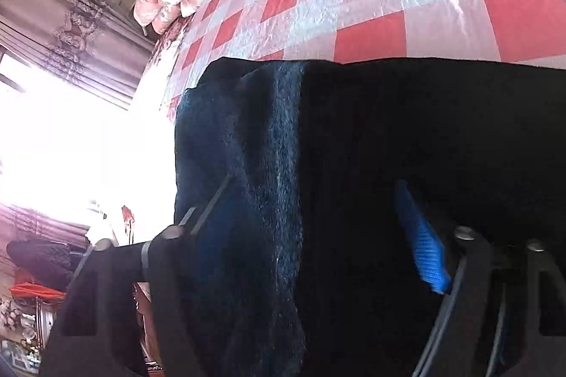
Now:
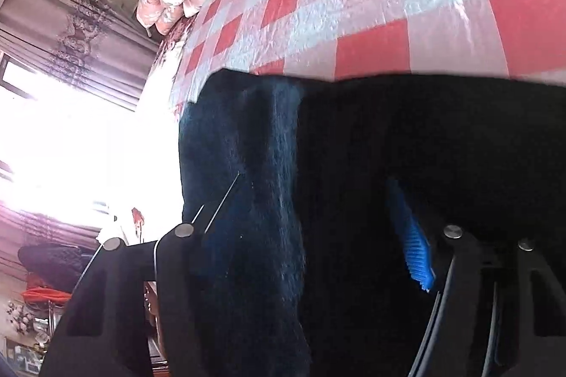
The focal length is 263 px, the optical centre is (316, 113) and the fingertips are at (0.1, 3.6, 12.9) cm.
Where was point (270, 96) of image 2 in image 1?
[271, 80]
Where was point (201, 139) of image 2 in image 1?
[199, 126]
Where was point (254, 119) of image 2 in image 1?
[254, 104]
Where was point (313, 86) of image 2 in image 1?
[316, 63]
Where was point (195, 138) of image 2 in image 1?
[193, 125]
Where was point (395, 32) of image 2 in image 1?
[392, 24]
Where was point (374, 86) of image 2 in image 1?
[375, 71]
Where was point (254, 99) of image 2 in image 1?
[254, 84]
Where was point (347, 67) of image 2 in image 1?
[346, 57]
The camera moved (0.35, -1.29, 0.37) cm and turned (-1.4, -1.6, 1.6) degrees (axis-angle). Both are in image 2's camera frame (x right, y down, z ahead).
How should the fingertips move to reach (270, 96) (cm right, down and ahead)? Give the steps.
In image 1: (271, 80)
Lens distortion: small
With the camera's turn undone = (271, 80) rotated by (1.4, 1.6, -1.6) degrees = (277, 75)
Parallax in y = 75 - 96 = -21 px
Pixels from centre = 75 - 113 = -38 px
Depth = (focal length * move down - pixels from centre * move ahead) / parallax = (263 * (-1.29) - (-38) * 0.37) / (-21) = (-339.27 - (-14.06)) / (-21) = -325.21 / (-21) = 15.5 cm
Right of the camera = (x - centre x) * depth / focal length = (270 - 316) * 15.5 / 263 = -2.7 cm
Down from the camera = (y - centre y) * depth / focal length = (96 - 113) * 15.5 / 263 = -1.0 cm
From the fingertips = (right, down, depth) - fingertips = (-2.7, -1.0, 15.5) - (0.1, 3.6, 12.9) = (-2.8, -4.6, 2.6) cm
Is that point where the fingertips would close? no
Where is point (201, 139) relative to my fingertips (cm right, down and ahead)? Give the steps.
In image 1: (199, 126)
Lens distortion: too large to triangulate
Estimated depth ≈ 19.4 cm
Right of the camera ≈ -9.1 cm
Down from the camera ≈ 2.1 cm
From the fingertips = (right, down, depth) - fingertips = (-9.1, 2.1, 19.4) - (0.1, 3.6, 12.9) = (-9.2, -1.5, 6.5) cm
Is that point where the fingertips would close? no
